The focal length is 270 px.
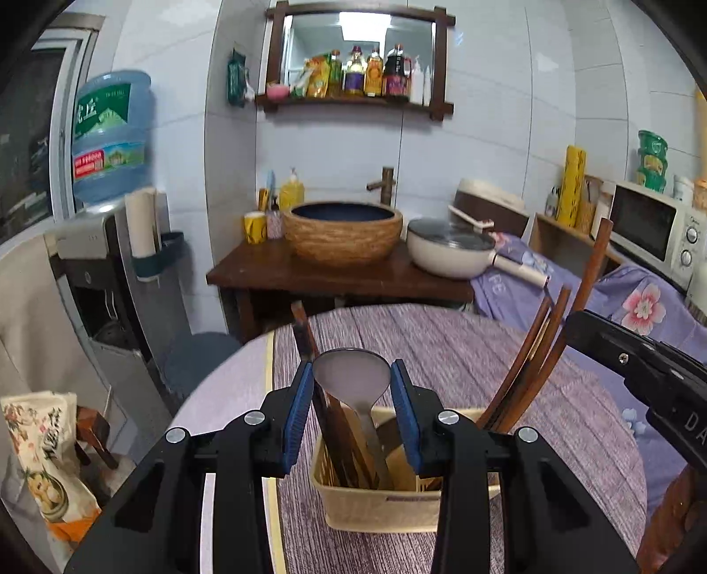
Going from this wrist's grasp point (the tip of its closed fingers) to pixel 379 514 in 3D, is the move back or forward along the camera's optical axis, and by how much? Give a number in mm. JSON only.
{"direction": "forward", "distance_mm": 33}

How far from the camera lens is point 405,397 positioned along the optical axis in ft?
0.287

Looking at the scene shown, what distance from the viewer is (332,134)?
93.6 centimetres

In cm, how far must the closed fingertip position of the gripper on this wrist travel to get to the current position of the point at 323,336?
37.2

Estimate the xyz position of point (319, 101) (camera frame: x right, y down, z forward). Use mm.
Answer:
(-123, -724, 809)

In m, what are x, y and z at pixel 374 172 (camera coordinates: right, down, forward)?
(0.085, -0.503, 1.009)

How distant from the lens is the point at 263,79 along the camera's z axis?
794 mm

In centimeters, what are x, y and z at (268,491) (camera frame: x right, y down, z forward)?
(-9.7, 22.4, 24.2)

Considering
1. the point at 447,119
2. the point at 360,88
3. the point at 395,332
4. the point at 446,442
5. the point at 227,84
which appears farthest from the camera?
the point at 447,119

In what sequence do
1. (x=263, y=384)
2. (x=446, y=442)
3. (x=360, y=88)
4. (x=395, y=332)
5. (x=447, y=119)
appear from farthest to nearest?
1. (x=447, y=119)
2. (x=360, y=88)
3. (x=395, y=332)
4. (x=263, y=384)
5. (x=446, y=442)

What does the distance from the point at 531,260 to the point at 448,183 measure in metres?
0.517

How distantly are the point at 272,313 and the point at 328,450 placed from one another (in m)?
0.812

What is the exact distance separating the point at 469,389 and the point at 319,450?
1.068 feet

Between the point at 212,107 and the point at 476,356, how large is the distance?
3.100ft

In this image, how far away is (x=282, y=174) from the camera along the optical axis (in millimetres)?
1017

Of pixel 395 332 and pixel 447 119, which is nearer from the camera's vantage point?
pixel 395 332

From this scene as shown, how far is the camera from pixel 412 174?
39.66 inches

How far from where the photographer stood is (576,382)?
15.13 inches

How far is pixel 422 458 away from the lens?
0.203 feet

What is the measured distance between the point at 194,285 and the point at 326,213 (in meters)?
0.543

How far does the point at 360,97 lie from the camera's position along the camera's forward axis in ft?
2.576

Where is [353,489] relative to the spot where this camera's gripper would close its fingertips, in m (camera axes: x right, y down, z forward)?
(0.001, 0.081, 0.002)

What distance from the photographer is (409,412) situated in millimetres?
80

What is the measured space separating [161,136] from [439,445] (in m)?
0.963

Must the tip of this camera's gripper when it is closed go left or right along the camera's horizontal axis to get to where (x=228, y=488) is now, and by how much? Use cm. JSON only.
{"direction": "left", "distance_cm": 2.8}

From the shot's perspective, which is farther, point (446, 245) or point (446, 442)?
point (446, 245)

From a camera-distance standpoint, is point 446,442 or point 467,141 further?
point 467,141
